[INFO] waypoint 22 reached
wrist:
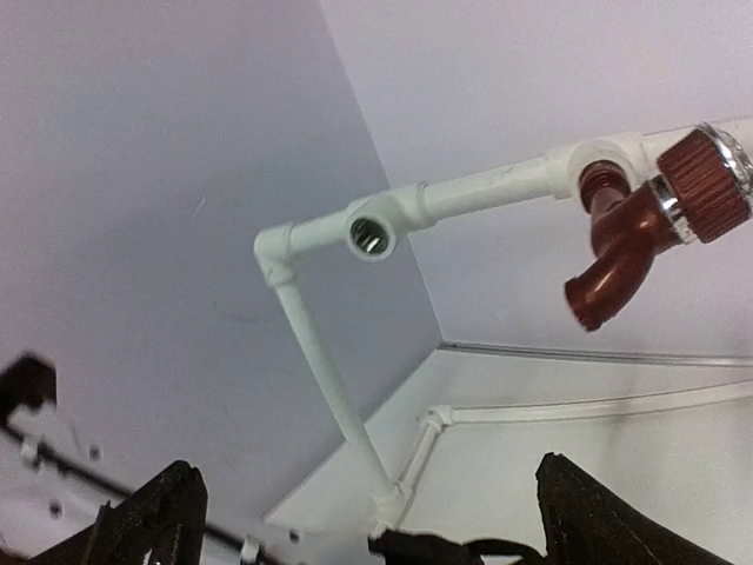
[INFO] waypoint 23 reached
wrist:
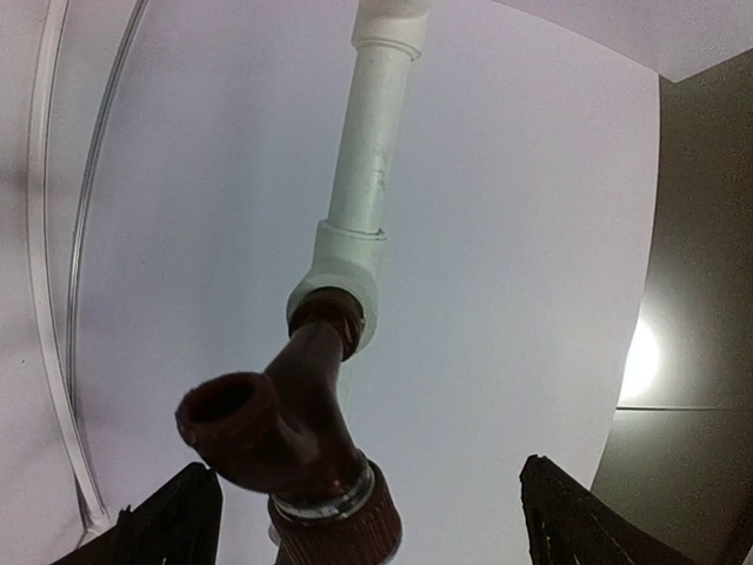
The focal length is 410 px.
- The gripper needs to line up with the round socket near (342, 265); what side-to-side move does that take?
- For the round socket near (342, 265): 13 mm to the left.
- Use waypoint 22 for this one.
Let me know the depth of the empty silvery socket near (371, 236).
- 273 mm from the camera.
